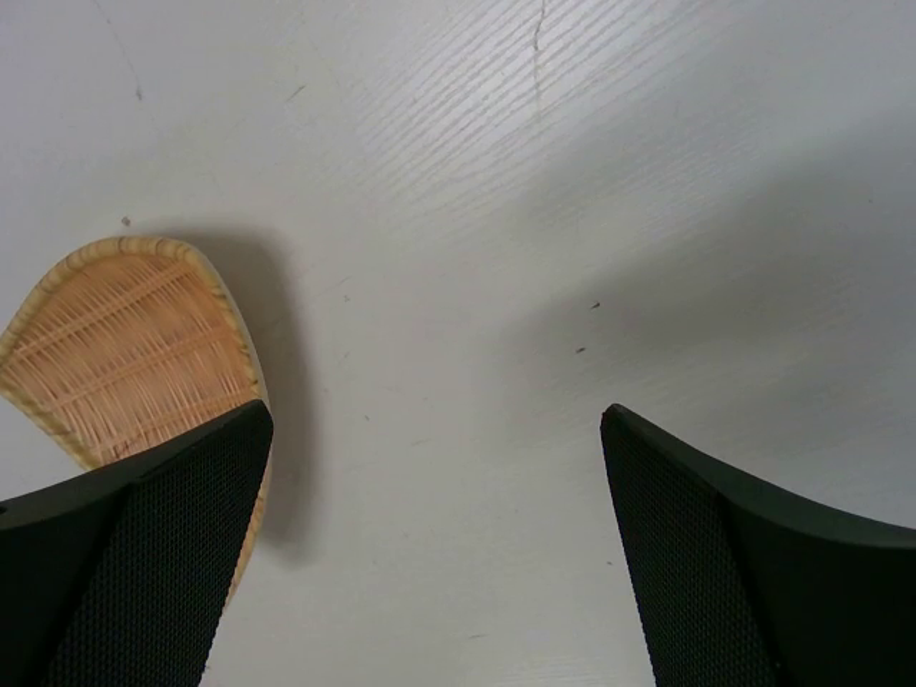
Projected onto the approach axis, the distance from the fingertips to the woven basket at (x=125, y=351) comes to 5.4 in.
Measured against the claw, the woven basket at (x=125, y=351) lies left.
